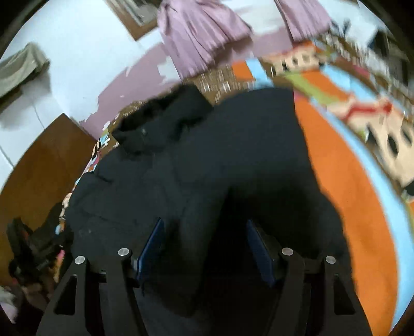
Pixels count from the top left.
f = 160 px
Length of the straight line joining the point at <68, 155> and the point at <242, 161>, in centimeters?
roughly 131.1 centimeters
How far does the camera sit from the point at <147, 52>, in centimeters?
roughly 69.8 centimeters
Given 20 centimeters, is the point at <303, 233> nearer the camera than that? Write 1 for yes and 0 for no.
1
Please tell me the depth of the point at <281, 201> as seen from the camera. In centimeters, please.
roughly 12.1 centimeters
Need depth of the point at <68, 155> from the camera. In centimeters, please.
roughly 87.7 centimeters
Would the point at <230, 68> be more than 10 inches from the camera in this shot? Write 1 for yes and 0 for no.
1
